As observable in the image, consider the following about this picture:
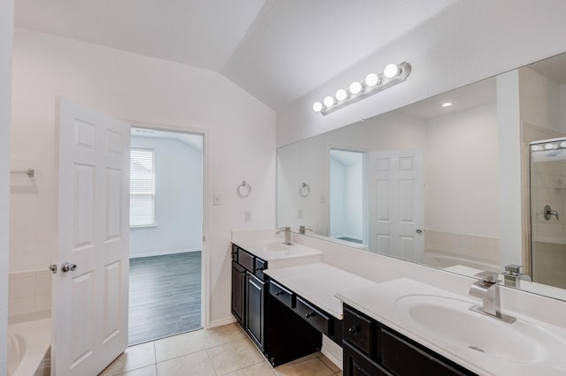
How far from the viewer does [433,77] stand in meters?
1.44

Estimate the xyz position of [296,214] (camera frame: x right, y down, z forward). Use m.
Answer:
(0.15, 0.29, 2.77)

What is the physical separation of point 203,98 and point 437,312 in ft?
8.65

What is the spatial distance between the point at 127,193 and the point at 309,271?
170 centimetres

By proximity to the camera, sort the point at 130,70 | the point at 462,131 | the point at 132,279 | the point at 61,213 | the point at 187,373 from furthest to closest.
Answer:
the point at 132,279 → the point at 130,70 → the point at 187,373 → the point at 61,213 → the point at 462,131

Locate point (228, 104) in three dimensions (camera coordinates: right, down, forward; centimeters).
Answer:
(-59, -91, 283)

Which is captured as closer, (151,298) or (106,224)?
(106,224)

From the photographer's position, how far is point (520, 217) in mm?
1149

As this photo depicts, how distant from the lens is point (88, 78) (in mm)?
2221

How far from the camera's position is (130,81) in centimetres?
238

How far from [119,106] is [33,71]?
1.98 ft

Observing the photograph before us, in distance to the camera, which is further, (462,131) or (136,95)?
(136,95)

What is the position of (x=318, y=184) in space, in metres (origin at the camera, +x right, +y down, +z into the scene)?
(0.35, -0.04, 2.52)

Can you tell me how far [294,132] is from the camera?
2734 mm

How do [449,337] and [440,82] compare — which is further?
[440,82]

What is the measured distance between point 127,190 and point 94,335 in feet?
3.73

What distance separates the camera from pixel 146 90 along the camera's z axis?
2451 mm

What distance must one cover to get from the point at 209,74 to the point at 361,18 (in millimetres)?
1714

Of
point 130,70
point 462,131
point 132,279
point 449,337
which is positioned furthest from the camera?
point 132,279

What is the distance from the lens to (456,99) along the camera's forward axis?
1.37m

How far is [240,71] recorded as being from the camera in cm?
259

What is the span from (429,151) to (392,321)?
985 millimetres

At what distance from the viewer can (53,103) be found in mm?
2090
